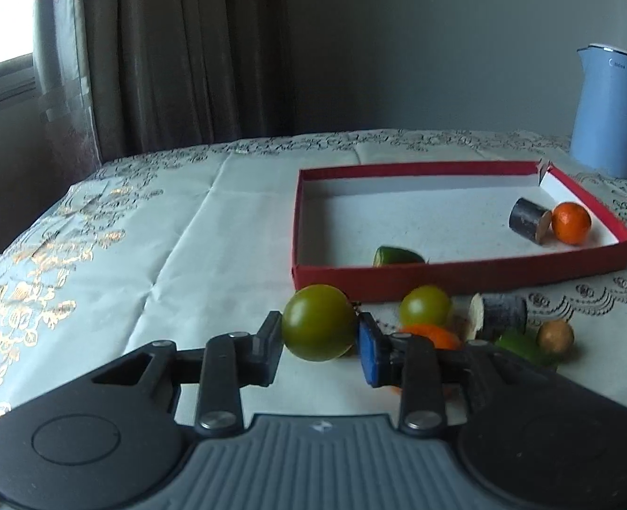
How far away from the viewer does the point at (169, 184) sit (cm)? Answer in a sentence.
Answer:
That's 46.4 cm.
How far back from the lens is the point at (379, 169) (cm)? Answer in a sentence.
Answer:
It's about 38.1 cm away.
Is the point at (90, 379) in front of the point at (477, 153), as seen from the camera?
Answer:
yes
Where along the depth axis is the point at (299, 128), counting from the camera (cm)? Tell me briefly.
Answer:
Looks like 134.4 cm.
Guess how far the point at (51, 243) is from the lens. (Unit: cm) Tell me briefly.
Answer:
About 34.7 cm.
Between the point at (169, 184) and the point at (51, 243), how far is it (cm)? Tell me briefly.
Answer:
Approximately 19.0 cm.
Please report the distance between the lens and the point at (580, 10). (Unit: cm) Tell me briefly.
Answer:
About 66.9 cm from the camera.
